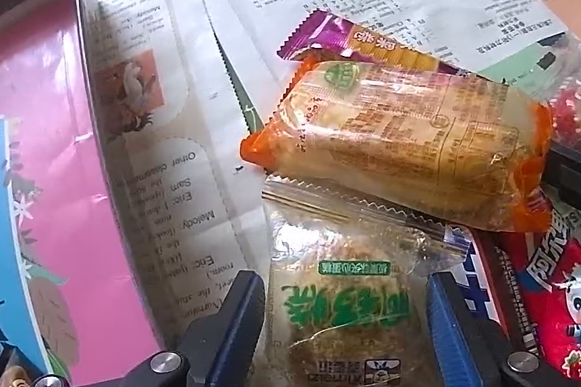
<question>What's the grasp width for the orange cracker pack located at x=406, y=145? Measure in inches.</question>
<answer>around 1.8 inches</answer>
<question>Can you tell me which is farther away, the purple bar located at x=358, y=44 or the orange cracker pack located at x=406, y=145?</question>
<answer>the purple bar</answer>
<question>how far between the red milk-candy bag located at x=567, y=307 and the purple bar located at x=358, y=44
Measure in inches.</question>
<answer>around 4.8 inches</answer>
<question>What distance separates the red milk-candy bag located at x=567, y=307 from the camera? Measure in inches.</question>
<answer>around 4.4 inches</answer>
